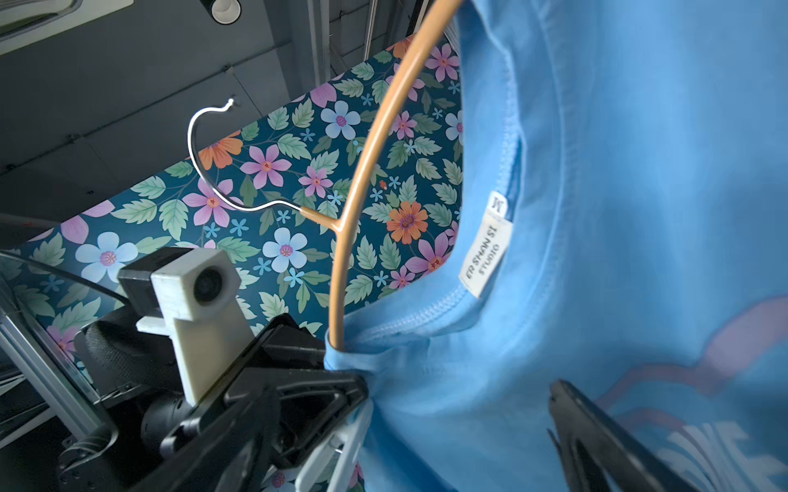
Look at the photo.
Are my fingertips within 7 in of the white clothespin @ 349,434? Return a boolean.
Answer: true
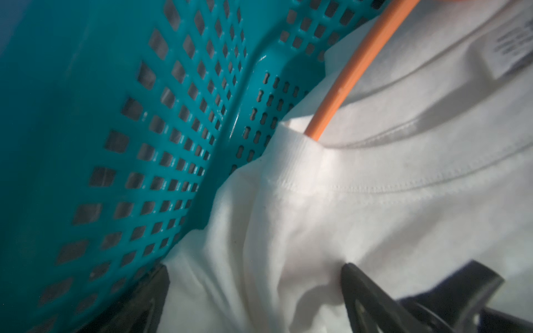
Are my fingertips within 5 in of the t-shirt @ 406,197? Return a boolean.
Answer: true
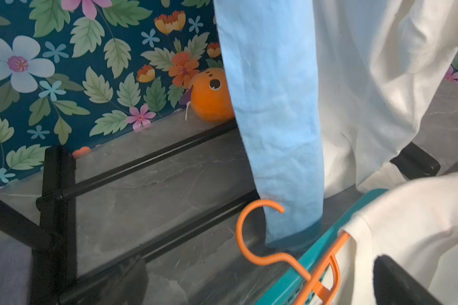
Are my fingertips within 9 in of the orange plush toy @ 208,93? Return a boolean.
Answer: false
